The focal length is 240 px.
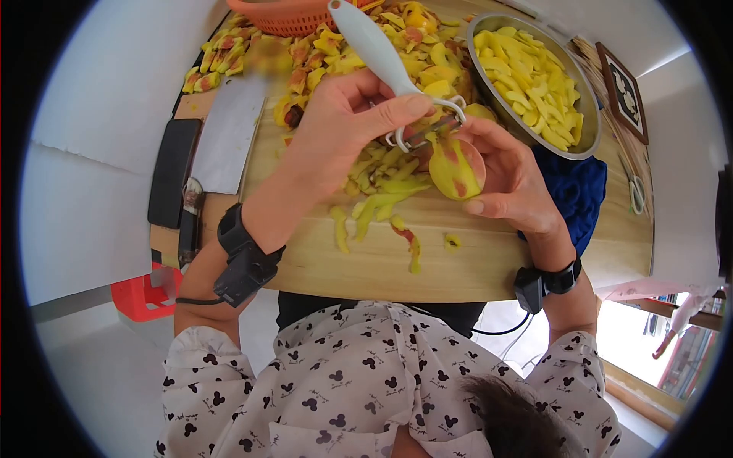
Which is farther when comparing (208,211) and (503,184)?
(208,211)

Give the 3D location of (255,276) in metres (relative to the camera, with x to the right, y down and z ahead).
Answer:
(-0.091, 0.039, 0.155)

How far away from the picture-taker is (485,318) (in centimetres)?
105.5

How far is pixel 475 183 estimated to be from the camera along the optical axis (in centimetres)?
16.7

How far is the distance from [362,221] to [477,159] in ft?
0.473

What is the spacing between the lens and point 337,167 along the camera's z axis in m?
0.161

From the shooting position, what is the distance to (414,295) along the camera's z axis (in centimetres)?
26.8

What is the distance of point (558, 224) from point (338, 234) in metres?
0.245

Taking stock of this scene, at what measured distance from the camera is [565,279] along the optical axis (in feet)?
0.696

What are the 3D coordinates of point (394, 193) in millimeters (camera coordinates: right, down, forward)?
(19, -34, 260)

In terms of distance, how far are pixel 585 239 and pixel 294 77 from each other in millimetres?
495

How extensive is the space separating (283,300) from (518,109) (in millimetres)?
545

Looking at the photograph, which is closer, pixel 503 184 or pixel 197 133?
pixel 503 184

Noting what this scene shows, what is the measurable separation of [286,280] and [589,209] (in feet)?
1.414

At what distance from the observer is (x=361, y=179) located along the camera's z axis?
10.11 inches

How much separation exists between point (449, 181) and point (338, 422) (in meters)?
0.217

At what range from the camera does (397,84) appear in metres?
0.146

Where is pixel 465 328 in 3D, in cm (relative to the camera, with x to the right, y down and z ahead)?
(19.8, 23.7, 46.4)

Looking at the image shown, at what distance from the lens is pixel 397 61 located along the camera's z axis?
0.138 m

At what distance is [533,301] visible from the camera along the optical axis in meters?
0.236
